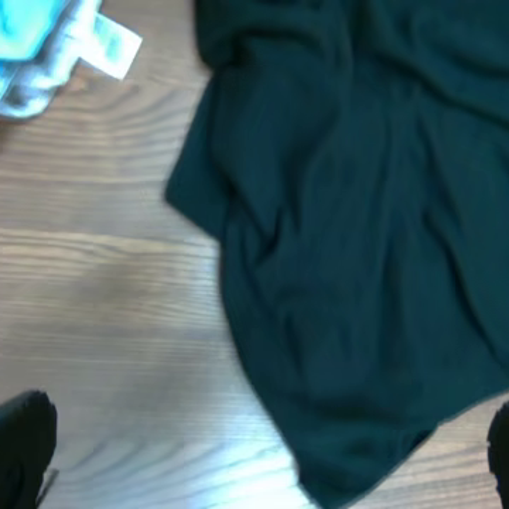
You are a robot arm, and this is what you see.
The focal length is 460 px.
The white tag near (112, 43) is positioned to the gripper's left.
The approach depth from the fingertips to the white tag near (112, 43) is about 323mm.
